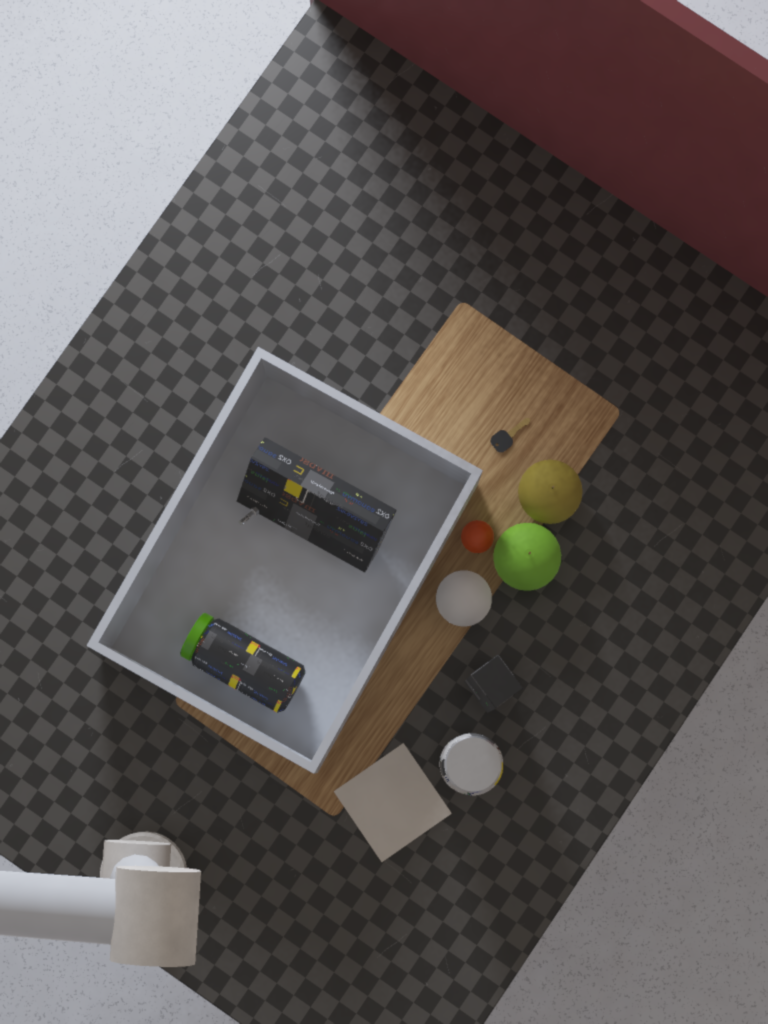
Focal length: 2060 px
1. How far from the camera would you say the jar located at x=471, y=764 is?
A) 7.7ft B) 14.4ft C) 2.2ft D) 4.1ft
A
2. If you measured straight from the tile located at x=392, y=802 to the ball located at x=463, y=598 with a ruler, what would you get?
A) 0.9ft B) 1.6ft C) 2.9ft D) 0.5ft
A
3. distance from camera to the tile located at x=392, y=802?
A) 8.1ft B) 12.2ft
A
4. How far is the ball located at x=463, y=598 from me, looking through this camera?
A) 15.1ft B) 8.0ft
B
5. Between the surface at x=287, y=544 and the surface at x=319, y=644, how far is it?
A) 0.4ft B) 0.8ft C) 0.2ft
A
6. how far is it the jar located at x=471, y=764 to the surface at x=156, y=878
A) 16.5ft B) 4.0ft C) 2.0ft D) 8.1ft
C
